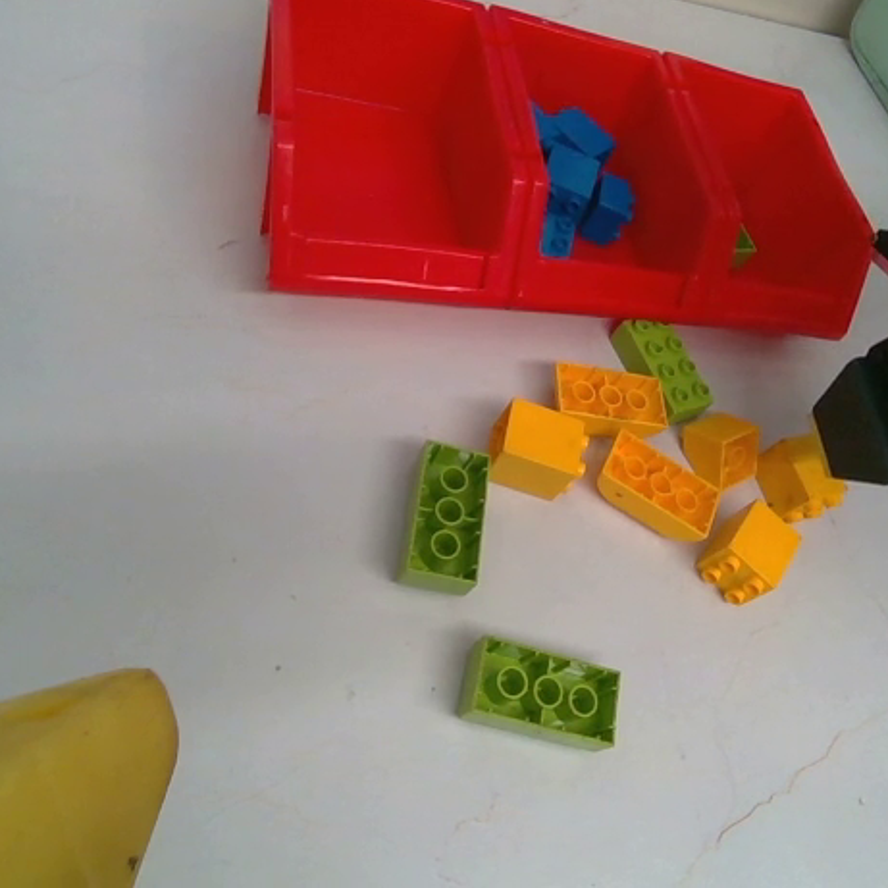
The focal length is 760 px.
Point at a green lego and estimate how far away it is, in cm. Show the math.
Position in the image: (524, 690)
Edge pixels: (466, 675), (615, 714)
Size in the image = √((615 − 466)² + (714 − 675)²) = 154 px
True size ≈ 6.6 cm
Distance from the camera = focal length × true size ÷ size in the image = 760 × 6.6 ÷ 154 = 32.6 cm
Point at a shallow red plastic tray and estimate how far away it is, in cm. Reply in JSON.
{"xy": [409, 180], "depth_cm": 45.0}
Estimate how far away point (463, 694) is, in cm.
31.3
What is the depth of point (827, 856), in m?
0.349
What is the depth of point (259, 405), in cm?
34.7
